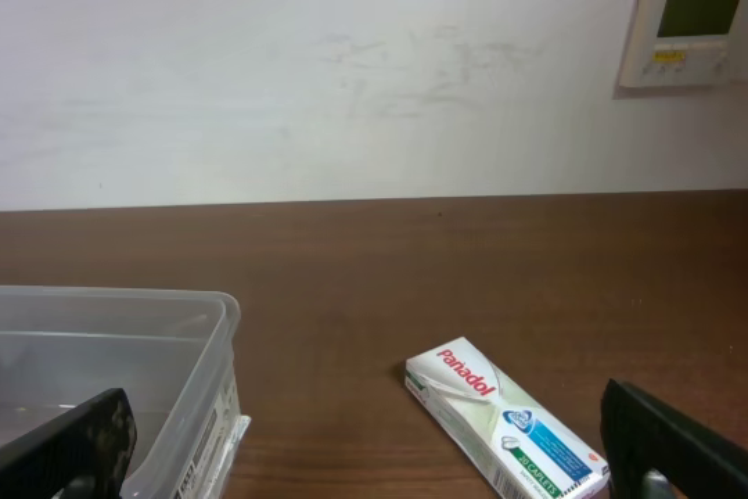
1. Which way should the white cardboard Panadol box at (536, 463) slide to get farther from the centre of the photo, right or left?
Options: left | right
right
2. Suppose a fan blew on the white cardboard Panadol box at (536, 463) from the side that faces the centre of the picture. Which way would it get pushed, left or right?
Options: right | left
right
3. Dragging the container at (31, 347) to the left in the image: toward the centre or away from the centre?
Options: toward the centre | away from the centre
away from the centre
